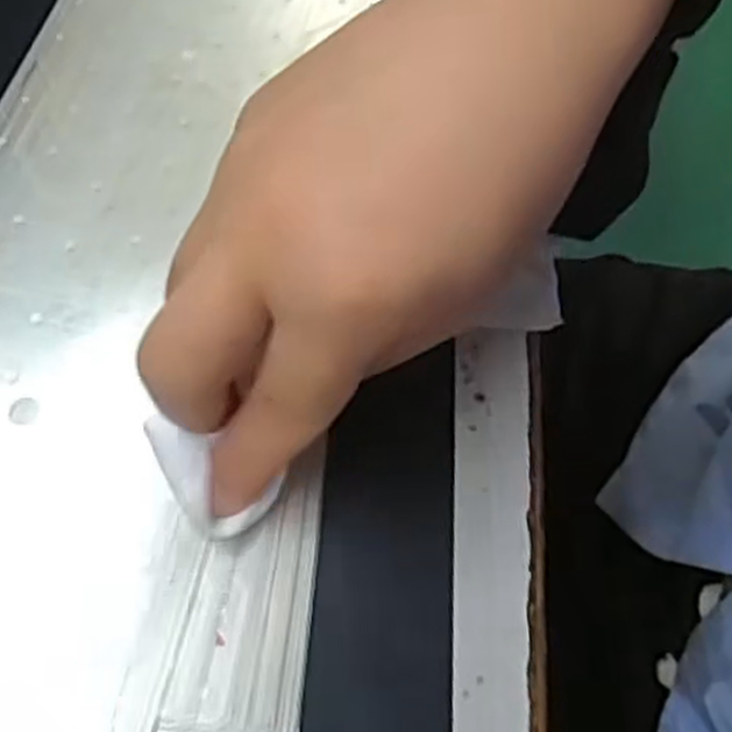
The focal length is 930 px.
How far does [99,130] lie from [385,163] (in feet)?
0.478

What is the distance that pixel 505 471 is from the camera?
0.264 m

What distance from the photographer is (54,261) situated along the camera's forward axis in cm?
27.4

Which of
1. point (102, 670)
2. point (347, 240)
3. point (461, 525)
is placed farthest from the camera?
point (461, 525)

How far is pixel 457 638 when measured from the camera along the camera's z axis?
24.4 cm

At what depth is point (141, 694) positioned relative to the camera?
0.227m

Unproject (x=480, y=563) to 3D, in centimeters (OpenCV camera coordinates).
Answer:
(2.9, 5.0, 25.2)

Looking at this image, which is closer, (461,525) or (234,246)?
(234,246)

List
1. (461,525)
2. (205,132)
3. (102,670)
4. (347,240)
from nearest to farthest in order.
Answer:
(347,240) → (102,670) → (461,525) → (205,132)

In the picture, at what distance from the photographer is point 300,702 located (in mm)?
235

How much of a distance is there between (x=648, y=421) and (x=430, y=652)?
28.4cm

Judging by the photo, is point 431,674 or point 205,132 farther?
point 205,132

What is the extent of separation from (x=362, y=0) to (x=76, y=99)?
0.359ft

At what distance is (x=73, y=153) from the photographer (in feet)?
0.958

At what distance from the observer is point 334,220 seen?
0.612 ft

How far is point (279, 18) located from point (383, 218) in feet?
0.553

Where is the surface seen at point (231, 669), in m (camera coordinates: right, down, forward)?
(-0.033, 0.072, 0.234)

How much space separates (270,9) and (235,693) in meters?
0.226

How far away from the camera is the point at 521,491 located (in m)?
0.262

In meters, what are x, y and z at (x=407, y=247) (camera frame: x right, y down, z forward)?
(0.008, -0.025, 0.188)

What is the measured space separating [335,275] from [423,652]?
0.343 ft

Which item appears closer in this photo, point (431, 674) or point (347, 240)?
point (347, 240)

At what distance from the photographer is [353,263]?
18.6cm
